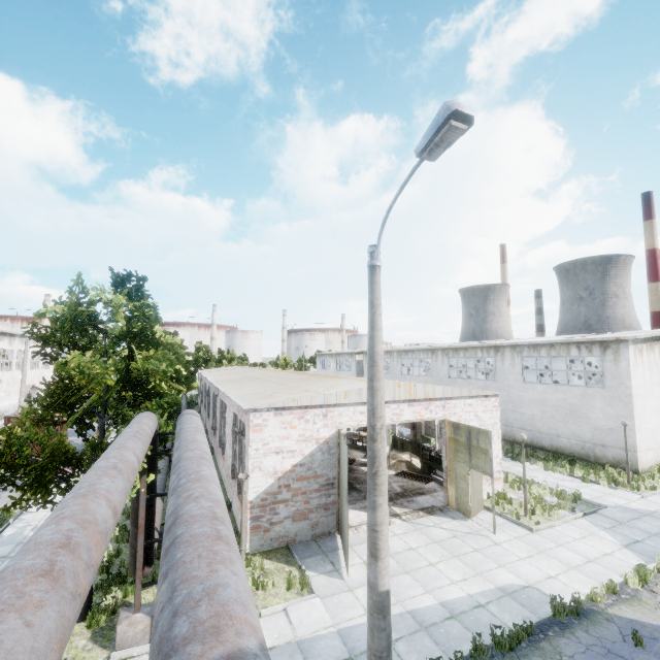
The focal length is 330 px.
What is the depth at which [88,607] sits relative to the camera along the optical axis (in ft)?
28.2

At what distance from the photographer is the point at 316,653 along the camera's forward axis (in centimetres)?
758

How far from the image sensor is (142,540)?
8164 mm

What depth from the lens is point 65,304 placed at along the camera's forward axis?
28.5 feet

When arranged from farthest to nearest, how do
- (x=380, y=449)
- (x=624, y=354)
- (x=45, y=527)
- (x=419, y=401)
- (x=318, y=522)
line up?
(x=624, y=354)
(x=419, y=401)
(x=318, y=522)
(x=380, y=449)
(x=45, y=527)

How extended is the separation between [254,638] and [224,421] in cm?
1944

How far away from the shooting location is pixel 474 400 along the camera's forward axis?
16219mm

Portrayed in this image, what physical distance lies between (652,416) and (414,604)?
20980mm

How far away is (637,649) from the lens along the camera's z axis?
25.2 ft

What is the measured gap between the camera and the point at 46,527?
2.62 metres

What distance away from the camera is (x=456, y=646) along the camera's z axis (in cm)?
777

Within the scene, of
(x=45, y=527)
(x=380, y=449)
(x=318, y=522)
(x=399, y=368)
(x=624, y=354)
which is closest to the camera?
(x=45, y=527)

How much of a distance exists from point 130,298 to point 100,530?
7831 millimetres

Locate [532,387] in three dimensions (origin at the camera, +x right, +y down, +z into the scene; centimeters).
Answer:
(1555, 439, 2533)

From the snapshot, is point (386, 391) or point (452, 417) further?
point (452, 417)

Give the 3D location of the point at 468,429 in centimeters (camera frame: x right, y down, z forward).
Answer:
(586, 421, 1395)

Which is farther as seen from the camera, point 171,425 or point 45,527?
point 171,425

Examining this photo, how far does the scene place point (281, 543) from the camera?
1192 cm

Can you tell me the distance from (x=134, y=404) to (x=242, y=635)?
31.0 ft

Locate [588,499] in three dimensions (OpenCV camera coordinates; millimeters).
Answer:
(12201, 8012, 15586)

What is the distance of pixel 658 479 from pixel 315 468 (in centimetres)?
1931

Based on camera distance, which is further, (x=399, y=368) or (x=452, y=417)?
(x=399, y=368)

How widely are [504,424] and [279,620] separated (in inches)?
968
